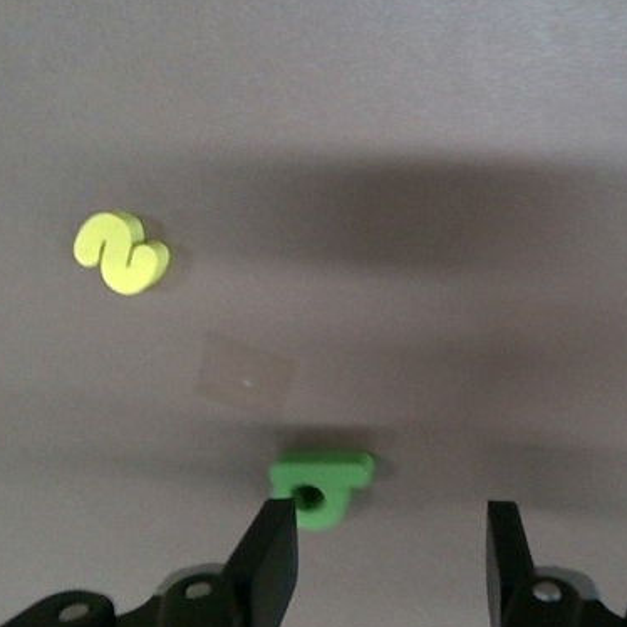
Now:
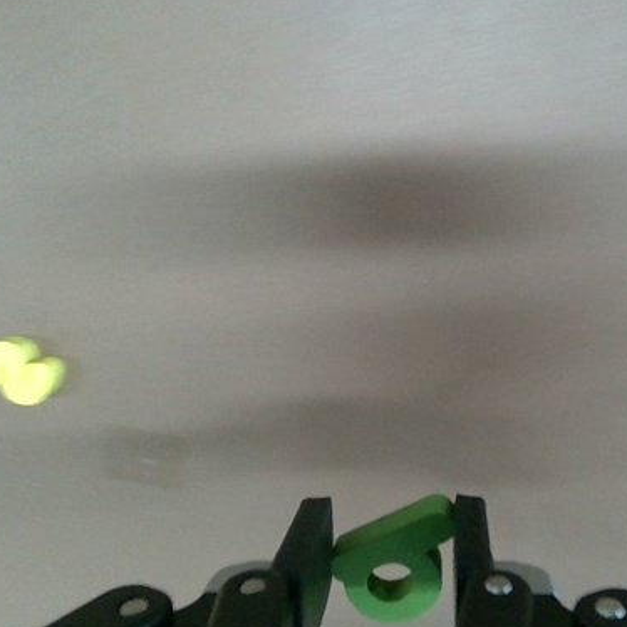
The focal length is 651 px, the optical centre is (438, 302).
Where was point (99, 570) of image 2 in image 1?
[165, 500]
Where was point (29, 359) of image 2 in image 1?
[134, 240]
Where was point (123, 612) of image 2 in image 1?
on the gripper
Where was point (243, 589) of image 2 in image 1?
on the gripper
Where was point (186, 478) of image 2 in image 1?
[286, 409]
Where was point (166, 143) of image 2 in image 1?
[343, 7]
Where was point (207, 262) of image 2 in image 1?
[361, 156]
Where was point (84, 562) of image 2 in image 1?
[150, 488]
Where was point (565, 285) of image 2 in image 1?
out of view
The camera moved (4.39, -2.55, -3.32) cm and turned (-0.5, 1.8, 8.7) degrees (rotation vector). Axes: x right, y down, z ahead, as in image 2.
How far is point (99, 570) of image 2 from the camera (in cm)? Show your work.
Same point in image 1: (165, 500)
Lens distortion: small
Without the rotation = (165, 500) rotated by (0.5, -1.8, -8.7) degrees = (175, 537)
Parallax in x = 175 - 99 = 76 px
Pixels from centre = 175 - 438 = -263 px
Depth = (focal length · move right - pixels from centre · move ahead) / parallax = (651 · 4.39 - (-263) · (-3.32)) / 76 = (2857.89 - 873.16) / 76 = 1984.73 / 76 = 26.1 cm
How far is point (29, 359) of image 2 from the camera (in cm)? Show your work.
Same point in image 1: (134, 240)
Lens distortion: small
Without the rotation = (134, 240) rotated by (0.5, -1.8, -8.7) degrees = (102, 282)
Parallax in y = 282 - 359 = -77 px
Pixels from centre = 282 - 302 = -20 px
Depth = (focal length · move down - pixels from centre · move ahead) / parallax = (651 · (-2.55) - (-20) · (-3.32)) / (-77) = (-1660.05 - 66.4) / (-77) = -1726.45 / (-77) = 22.4 cm
